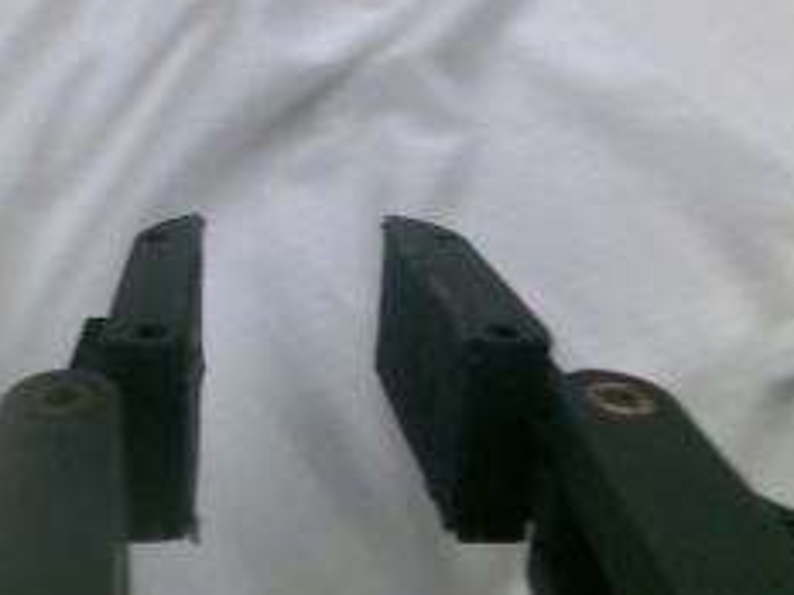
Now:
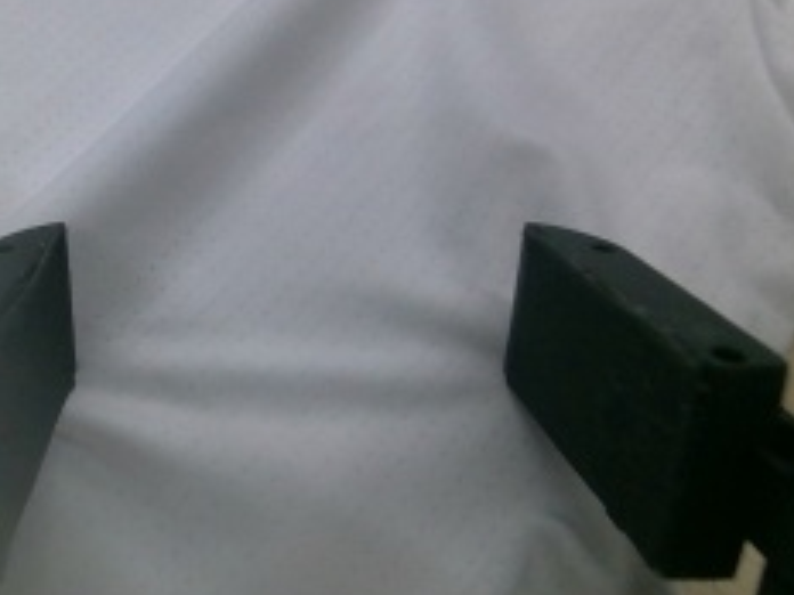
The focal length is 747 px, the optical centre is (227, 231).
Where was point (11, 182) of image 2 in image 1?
[668, 159]
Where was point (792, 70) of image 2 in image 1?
out of view
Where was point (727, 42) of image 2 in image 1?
out of view
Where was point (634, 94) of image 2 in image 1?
out of view
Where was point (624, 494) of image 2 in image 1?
on the gripper
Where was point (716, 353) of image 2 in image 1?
on the gripper
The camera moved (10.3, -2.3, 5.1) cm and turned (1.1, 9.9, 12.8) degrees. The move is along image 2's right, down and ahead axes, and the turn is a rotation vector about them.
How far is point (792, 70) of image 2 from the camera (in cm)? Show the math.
In image 1: out of view, so can't triangulate
Depth by eye ~ 12.8 cm
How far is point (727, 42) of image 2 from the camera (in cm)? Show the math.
In image 1: out of view, so can't triangulate
Depth by eye ~ 14.0 cm
